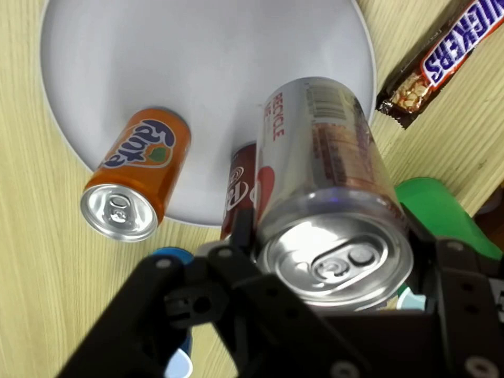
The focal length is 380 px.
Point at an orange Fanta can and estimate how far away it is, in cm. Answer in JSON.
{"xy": [136, 172], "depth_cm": 25.9}
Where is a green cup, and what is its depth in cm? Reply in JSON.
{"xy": [435, 205], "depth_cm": 31.8}
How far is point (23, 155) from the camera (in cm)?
37.2
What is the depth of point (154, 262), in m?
0.12
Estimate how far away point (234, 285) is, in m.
0.10
